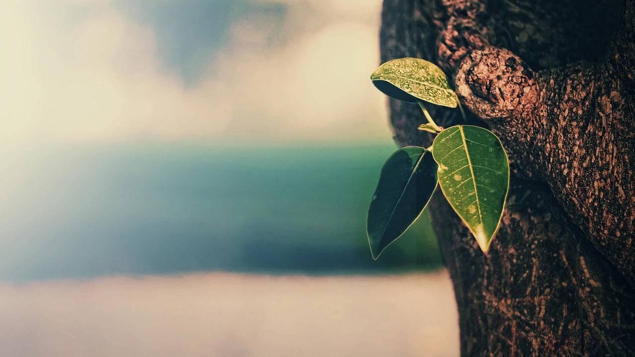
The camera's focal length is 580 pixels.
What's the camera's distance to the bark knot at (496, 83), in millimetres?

338 millimetres

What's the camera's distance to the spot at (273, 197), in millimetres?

447 millimetres

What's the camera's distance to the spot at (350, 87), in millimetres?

449 millimetres

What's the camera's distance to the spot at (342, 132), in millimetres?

448 millimetres

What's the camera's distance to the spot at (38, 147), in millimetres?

456 millimetres

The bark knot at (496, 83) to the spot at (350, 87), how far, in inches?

5.4 inches

